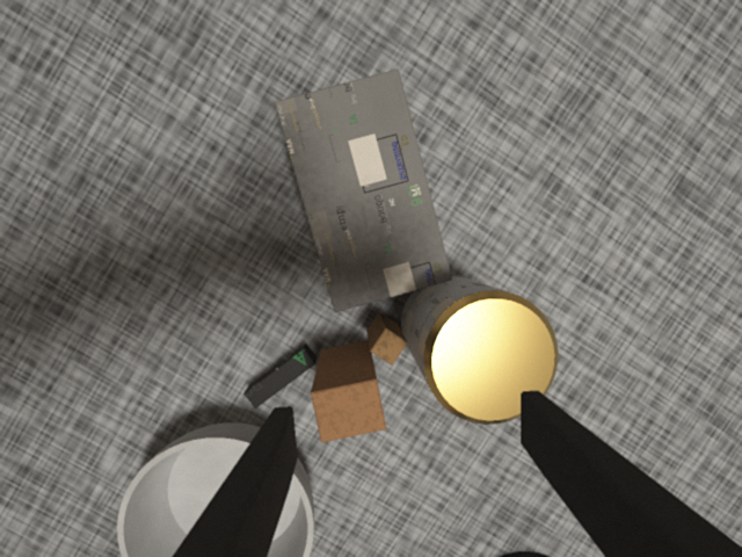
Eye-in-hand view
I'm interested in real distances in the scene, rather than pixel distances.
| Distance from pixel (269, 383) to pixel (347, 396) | 9.8 centimetres |
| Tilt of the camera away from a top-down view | 6° |
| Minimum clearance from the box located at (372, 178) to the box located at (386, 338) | 1.5 centimetres |
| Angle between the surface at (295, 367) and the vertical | 90° |
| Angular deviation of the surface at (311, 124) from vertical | 90° |
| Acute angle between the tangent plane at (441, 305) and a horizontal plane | 89° |
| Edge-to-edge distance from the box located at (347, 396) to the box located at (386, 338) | 0.5 centimetres |
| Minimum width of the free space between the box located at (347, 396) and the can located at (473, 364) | 2.6 centimetres |
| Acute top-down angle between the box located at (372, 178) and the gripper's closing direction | 78° |
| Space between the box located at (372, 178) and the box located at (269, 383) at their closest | 3.9 centimetres |
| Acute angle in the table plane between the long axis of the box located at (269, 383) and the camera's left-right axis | 37° |
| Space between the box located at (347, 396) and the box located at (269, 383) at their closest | 0.4 centimetres |
